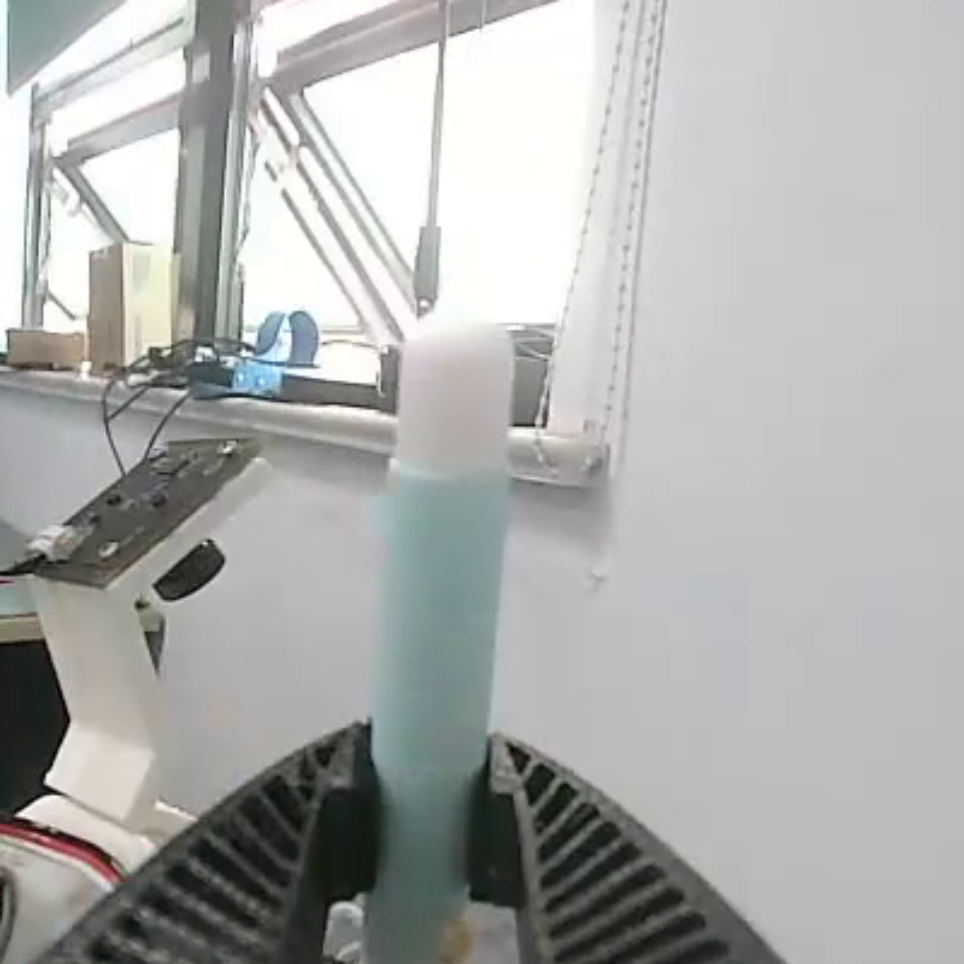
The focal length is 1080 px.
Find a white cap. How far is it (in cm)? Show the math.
Position in the image: (459, 360)
Endpoints: (450, 472), (460, 318)
Apparent size = √((460 − 450)² + (472 − 318)²) = 154 px
Real size ≈ 1.5 cm
Depth = focal length × real size / apparent size = 1080 × 1.5 / 154 = 10.5 cm
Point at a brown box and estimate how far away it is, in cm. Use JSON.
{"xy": [30, 348], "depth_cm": 203.2}
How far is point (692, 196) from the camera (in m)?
0.715
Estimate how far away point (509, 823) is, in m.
0.113
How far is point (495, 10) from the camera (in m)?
1.094
